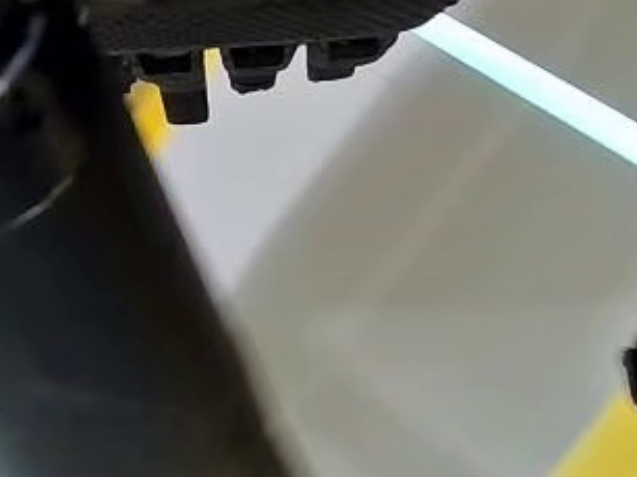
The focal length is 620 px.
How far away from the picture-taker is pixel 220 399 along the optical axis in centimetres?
7.0

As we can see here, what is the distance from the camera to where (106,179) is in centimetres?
5.5

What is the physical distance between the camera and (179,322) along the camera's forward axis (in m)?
0.064

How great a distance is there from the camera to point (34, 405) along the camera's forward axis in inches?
2.21

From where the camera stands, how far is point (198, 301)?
68 millimetres

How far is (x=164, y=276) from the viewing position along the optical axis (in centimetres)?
6.2

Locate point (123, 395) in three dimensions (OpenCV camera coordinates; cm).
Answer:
(-1.9, 1.6, 6.0)

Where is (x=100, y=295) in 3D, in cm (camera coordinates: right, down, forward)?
(-2.0, 0.5, 5.6)

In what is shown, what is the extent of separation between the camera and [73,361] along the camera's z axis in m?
0.056

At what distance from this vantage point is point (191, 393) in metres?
0.066

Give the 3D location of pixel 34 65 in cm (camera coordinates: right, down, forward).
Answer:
(-2.4, -1.5, 4.8)

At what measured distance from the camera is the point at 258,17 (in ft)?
0.212

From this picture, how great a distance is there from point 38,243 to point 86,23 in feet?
0.070
